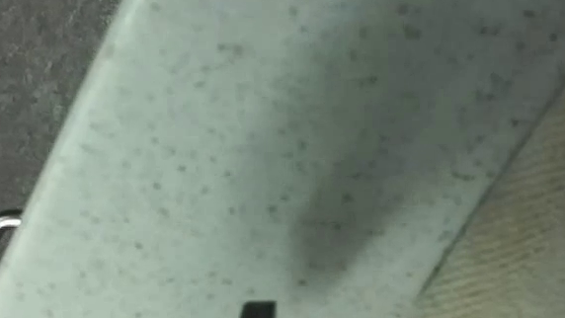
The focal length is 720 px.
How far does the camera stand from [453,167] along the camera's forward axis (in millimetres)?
162

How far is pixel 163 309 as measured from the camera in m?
0.18

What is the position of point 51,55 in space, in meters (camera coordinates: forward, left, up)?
(1.048, 0.318, 0.141)

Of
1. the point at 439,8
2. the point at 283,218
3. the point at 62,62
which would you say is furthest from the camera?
the point at 62,62

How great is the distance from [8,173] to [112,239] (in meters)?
1.03

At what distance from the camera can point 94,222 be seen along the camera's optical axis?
16.7cm

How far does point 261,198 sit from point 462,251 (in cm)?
5.1

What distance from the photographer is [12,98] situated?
107.5 cm

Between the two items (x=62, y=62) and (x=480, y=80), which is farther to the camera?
(x=62, y=62)

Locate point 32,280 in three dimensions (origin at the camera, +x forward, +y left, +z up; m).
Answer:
(0.174, 0.059, -0.029)

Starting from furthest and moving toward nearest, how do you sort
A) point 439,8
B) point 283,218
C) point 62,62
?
point 62,62 → point 283,218 → point 439,8

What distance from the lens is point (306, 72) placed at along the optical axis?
0.15m

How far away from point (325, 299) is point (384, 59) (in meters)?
0.06

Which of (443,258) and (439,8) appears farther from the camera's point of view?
(443,258)

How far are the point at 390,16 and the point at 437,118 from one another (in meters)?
0.03

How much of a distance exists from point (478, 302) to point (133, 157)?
93 millimetres

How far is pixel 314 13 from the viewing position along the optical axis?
145 millimetres

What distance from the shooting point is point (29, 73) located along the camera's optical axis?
3.478 ft

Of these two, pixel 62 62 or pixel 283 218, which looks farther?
pixel 62 62

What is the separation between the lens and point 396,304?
0.594 ft

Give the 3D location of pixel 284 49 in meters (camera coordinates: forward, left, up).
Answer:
(0.149, -0.001, 0.022)

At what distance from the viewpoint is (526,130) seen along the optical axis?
0.16 meters
